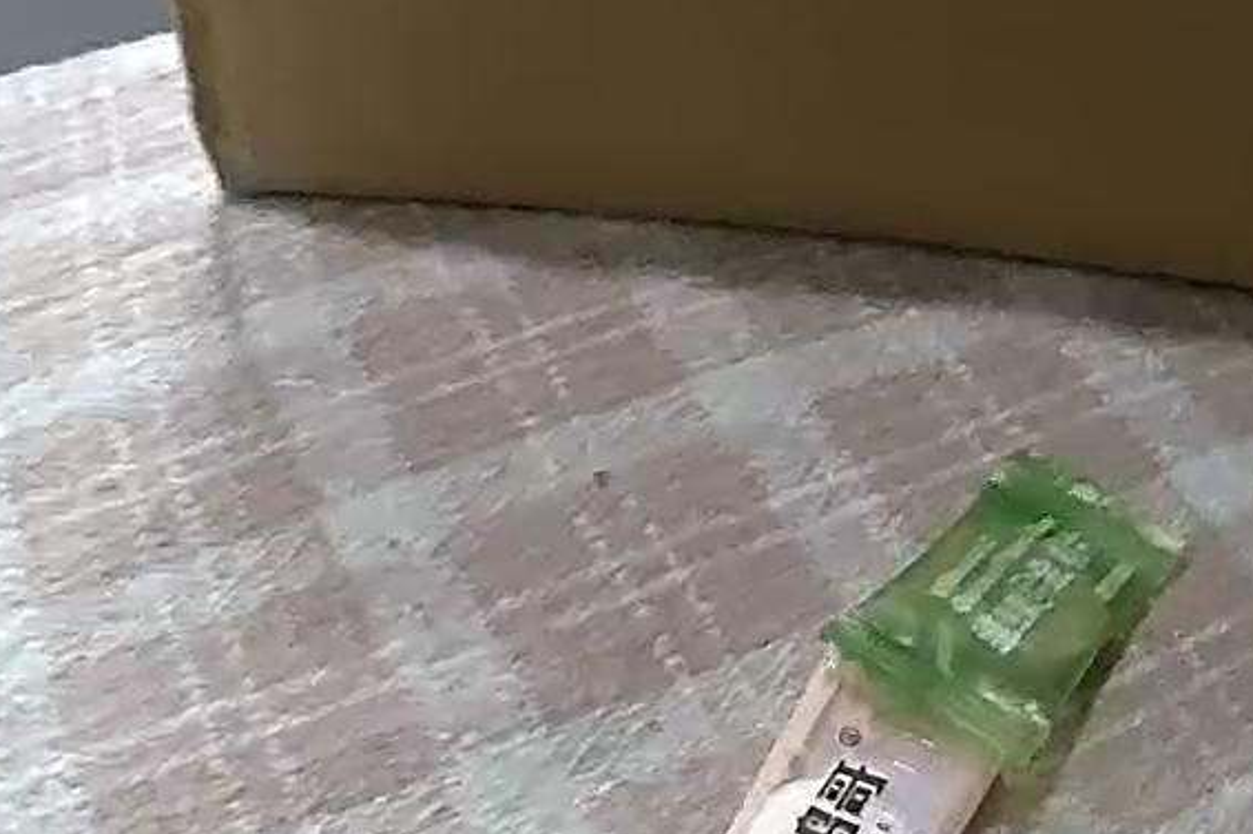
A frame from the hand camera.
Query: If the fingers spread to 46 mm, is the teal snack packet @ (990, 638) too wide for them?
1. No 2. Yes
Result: 1
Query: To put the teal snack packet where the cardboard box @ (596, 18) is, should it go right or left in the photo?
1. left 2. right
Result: 1
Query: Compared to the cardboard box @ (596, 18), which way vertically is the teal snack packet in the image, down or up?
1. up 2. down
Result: 2
